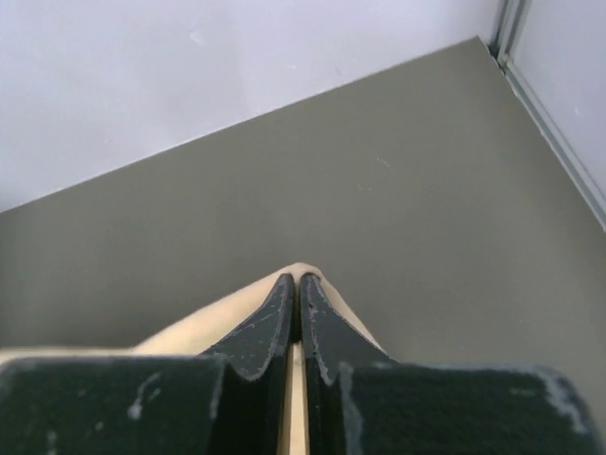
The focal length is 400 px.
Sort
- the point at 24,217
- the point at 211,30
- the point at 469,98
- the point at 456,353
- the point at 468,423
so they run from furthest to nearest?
the point at 24,217, the point at 469,98, the point at 211,30, the point at 456,353, the point at 468,423

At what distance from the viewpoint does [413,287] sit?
0.482m

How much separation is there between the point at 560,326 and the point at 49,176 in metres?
0.758

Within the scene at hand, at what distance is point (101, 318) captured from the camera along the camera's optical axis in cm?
56.4

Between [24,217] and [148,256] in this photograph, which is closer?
[148,256]

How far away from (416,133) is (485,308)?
0.851 feet

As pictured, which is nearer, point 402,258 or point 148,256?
point 402,258

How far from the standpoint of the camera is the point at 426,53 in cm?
61.7

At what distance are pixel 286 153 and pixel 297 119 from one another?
0.212ft

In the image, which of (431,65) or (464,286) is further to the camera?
(431,65)

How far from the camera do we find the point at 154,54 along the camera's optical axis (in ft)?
1.660

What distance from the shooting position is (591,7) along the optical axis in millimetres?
425

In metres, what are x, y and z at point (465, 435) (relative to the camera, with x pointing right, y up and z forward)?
(0.013, -0.016, 0.030)

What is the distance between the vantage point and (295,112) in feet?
2.066

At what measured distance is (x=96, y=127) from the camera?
58.4 cm

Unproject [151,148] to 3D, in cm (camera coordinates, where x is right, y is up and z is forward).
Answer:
(-24.9, 13.0, 65.2)

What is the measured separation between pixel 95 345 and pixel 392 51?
0.609 meters

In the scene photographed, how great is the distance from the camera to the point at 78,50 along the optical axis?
0.474m

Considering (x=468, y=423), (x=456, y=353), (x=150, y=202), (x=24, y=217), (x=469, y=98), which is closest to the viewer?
(x=468, y=423)

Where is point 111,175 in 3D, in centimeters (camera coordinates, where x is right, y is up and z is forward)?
(-32.3, 8.9, 66.8)

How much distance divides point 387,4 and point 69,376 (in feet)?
1.961

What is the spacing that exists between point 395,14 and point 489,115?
0.193 meters

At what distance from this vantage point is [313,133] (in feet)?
1.990
